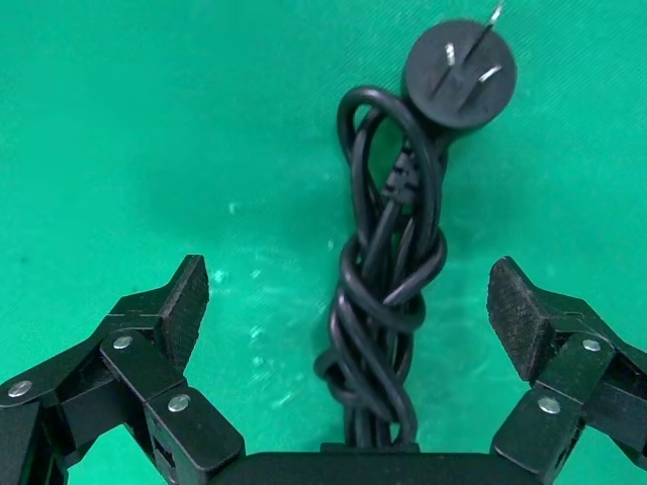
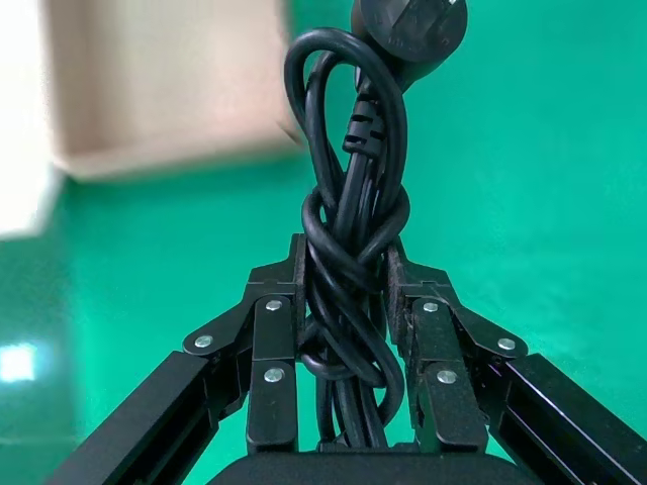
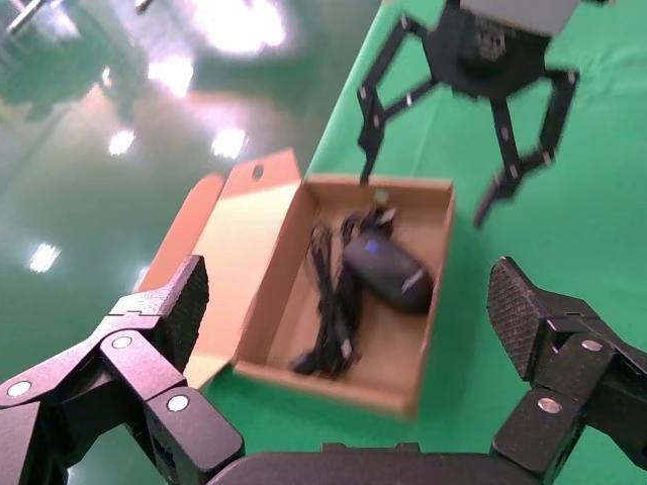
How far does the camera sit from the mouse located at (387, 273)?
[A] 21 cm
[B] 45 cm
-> B
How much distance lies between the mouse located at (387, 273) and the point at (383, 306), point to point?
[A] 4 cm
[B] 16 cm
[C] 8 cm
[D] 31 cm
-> A
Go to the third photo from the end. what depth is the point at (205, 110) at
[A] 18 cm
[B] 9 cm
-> A
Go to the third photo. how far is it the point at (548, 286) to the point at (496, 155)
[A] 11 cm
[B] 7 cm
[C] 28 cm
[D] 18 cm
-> D
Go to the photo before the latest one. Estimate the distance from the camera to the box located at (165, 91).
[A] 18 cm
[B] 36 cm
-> B
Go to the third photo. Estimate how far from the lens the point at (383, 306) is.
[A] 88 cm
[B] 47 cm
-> B
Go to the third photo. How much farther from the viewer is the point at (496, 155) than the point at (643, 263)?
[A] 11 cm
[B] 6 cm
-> A
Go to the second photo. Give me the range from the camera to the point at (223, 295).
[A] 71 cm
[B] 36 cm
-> B
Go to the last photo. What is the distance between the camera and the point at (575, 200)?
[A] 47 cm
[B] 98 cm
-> A
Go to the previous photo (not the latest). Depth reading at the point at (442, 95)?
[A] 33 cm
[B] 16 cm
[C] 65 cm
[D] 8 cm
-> A
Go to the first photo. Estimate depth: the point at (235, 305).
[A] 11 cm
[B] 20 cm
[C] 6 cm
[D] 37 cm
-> B
